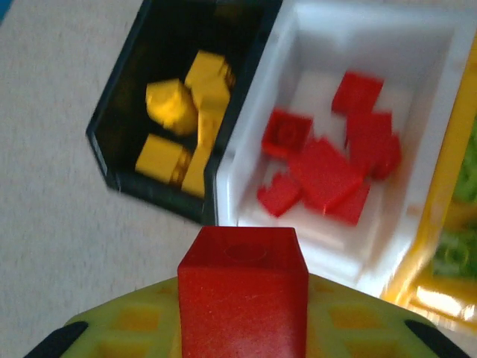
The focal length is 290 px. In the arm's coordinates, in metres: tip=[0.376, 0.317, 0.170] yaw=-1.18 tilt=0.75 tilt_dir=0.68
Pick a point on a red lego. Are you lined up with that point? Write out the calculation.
Red lego: at (242, 276)
Where the gripper would land if lowered vertically: (243, 290)
Offset right in the image ≈ 0.007 m
Offset up in the image ≈ 0.006 m
Image right, in the arm's axes = (cos(yaw), sin(yaw)) = (cos(-1.18), sin(-1.18)) = (0.381, -0.925)
Image up, in the arm's axes = (-sin(yaw), cos(yaw)) = (0.925, 0.381)
Move = offset right × image right + offset up × image up = 0.007 × (0.381, -0.925) + 0.006 × (0.925, 0.381) = (0.008, -0.004) m
Goal = tip + move = (0.376, 0.317) + (0.008, -0.004) = (0.384, 0.313) m
Distance to move = √(0.008² + (-0.004)²) = 0.009 m
Lined up (within 0.02 m)? 0.009 < 0.02, so yes
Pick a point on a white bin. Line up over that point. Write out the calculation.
White bin: at (416, 48)
Where the gripper would land if lowered vertically: (243, 290)
Offset right in the image ≈ 0.097 m
Offset up in the image ≈ 0.145 m
Image right, in the arm's axes = (cos(yaw), sin(yaw)) = (cos(-1.18), sin(-1.18)) = (0.381, -0.925)
Image up, in the arm's axes = (-sin(yaw), cos(yaw)) = (0.925, 0.381)
Move = offset right × image right + offset up × image up = 0.097 × (0.381, -0.925) + 0.145 × (0.925, 0.381) = (0.171, -0.034) m
Goal = tip + move = (0.376, 0.317) + (0.171, -0.034) = (0.547, 0.283) m
Distance to move = √(0.171² + (-0.034)²) = 0.174 m
Lined up to begin with (within 0.02 m)? 0.174 ≥ 0.02, so no
